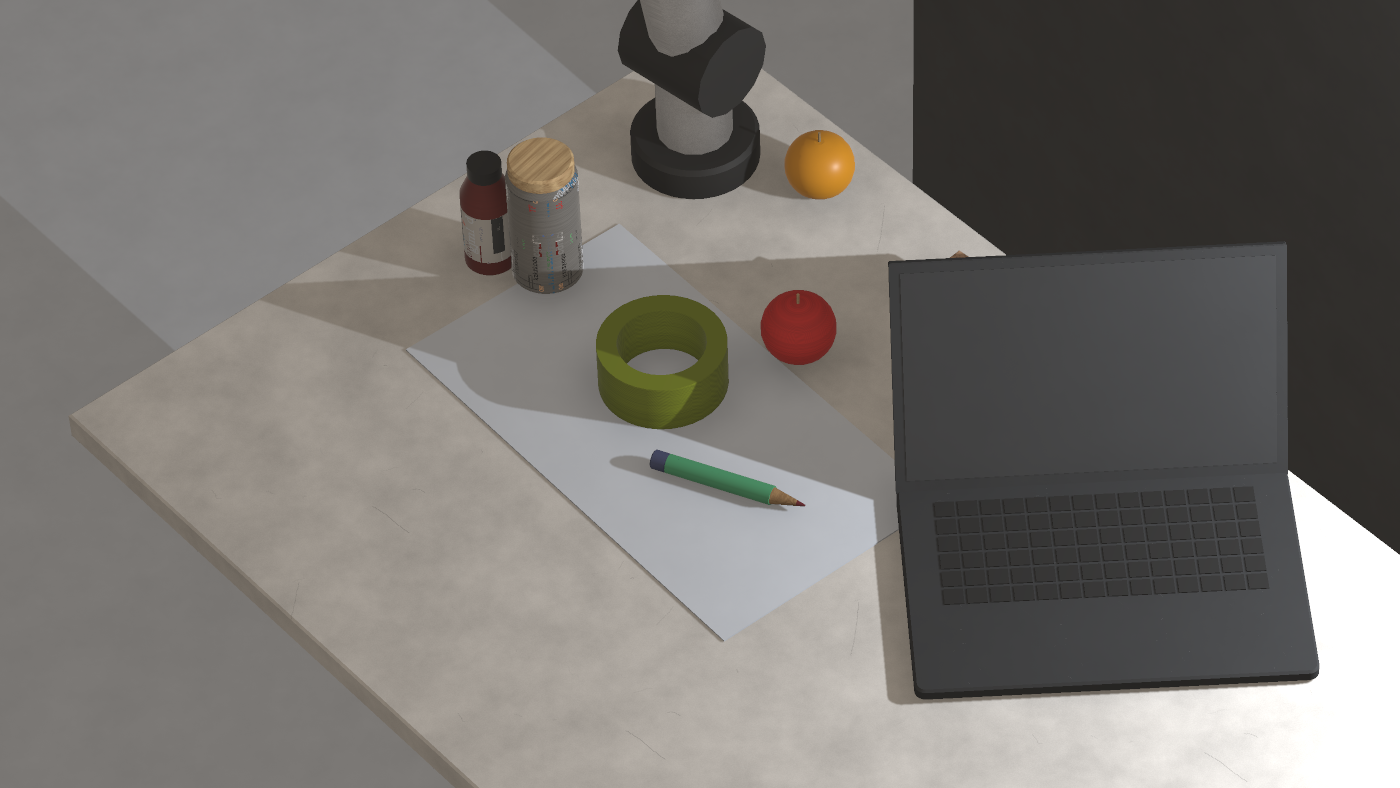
the laptop located at <1096, 471> depth value: 4.21 m.
measured depth of the bottle located at <485, 215>: 4.37 m.
camera-to-spot at <1275, 133> distance: 4.49 m.
the marker located at <720, 479> depth value: 4.23 m.
the spot at <914, 590> camera depth: 4.14 m.
